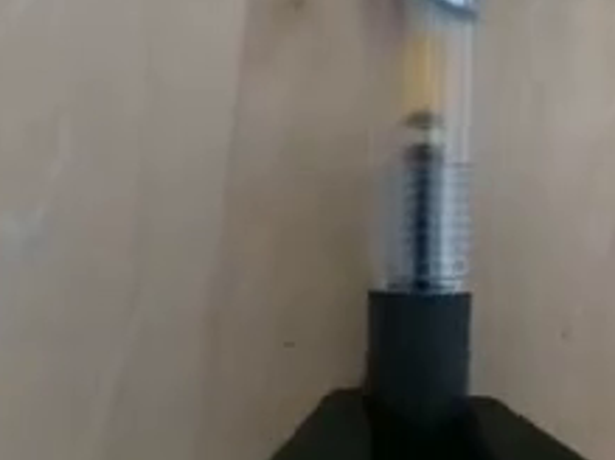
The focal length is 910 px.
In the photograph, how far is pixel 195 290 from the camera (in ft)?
0.317

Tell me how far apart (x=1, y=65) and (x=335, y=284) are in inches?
1.62

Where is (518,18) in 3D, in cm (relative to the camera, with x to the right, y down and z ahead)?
(2.2, -2.2, 9.6)

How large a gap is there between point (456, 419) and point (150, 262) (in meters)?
0.036

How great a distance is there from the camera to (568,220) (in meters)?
0.098

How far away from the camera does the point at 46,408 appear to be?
0.320ft

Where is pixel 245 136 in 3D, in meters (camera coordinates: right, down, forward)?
(-0.006, -0.010, 0.095)

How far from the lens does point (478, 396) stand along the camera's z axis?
0.099 m

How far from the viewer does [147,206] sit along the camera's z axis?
0.316 ft

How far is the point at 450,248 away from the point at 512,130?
0.015 meters

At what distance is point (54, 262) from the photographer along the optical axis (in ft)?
0.316

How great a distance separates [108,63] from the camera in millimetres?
95

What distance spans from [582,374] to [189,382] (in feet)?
0.142

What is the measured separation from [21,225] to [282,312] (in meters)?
0.029

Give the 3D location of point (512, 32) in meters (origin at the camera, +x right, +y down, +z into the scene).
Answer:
(0.022, -0.021, 0.096)

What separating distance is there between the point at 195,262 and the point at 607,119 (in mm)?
47

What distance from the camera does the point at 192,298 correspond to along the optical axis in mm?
97

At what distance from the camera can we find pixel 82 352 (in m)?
0.097
